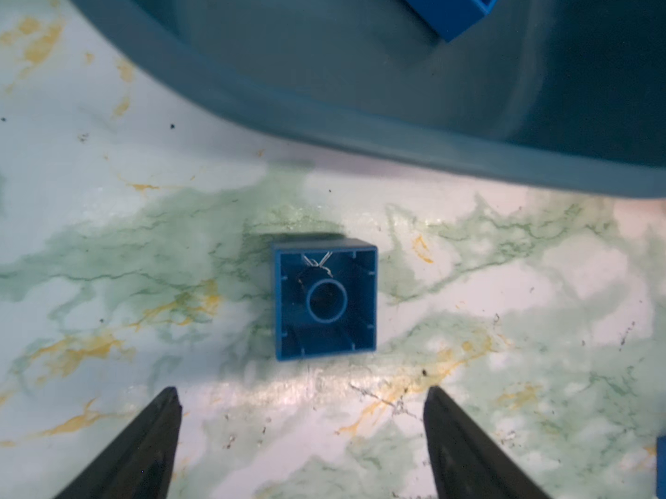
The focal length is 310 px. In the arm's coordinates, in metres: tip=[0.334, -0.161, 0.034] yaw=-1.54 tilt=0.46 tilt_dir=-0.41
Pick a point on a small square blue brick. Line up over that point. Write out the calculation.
Small square blue brick: pixel (326, 272)
Where the gripper would land: (283, 364)
Error right in the picture ≈ 0.010 m
Error up in the picture ≈ 0.037 m
Picture right, in the arm's axes = (cos(yaw), sin(yaw)) = (cos(-1.54), sin(-1.54)) = (0.031, -1.000)
Picture up, in the arm's axes = (-sin(yaw), cos(yaw)) = (1.000, 0.031)
Move = error right * picture right + error up * picture up = 0.010 * (0.031, -1.000) + 0.037 * (1.000, 0.031) = (0.037, -0.009) m
Goal = tip + move = (0.334, -0.161) + (0.037, -0.009) = (0.371, -0.170) m
Length of the move = sqrt(0.037^2 + (-0.009)^2) = 0.038 m
Lined up before moving (within 0.02 m)? 0.038 >= 0.02, so no
